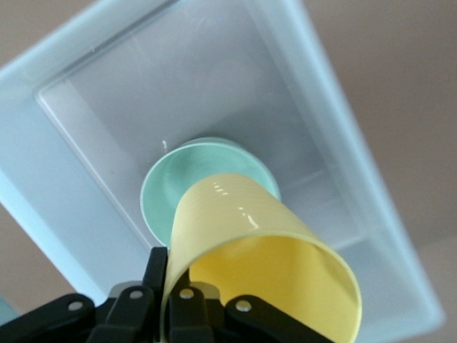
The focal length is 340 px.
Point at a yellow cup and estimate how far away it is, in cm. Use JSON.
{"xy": [228, 257], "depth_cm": 20.7}
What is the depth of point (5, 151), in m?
0.28
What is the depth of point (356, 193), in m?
0.32
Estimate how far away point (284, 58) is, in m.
0.29
